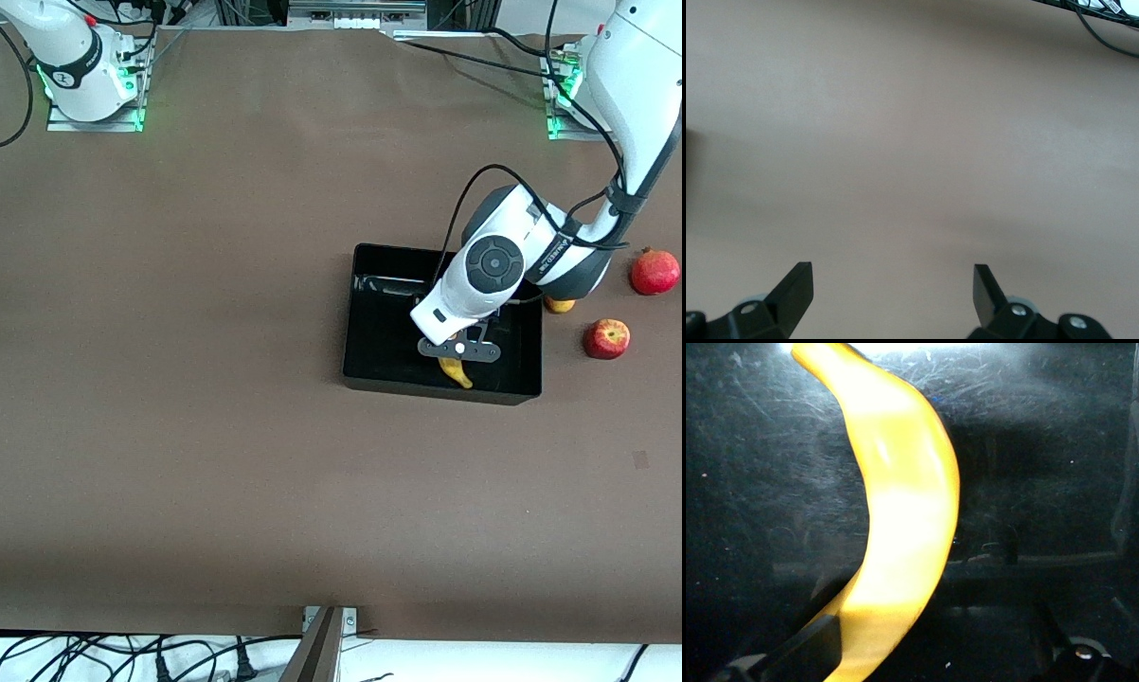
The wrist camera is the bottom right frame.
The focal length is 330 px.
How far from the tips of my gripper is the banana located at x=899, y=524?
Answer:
58 millimeters
